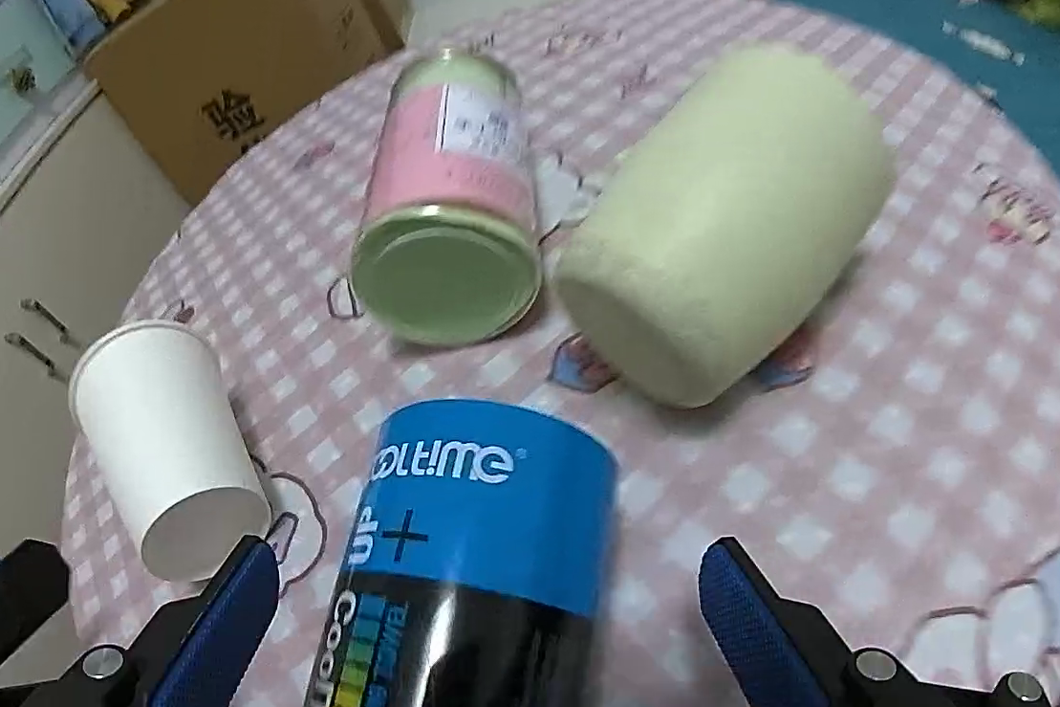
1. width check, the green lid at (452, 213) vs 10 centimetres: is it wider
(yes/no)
No
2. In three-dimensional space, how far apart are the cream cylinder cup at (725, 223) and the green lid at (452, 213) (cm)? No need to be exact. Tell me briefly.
Around 8 centimetres.
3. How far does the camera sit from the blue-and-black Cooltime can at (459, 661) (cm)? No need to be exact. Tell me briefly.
10 centimetres.
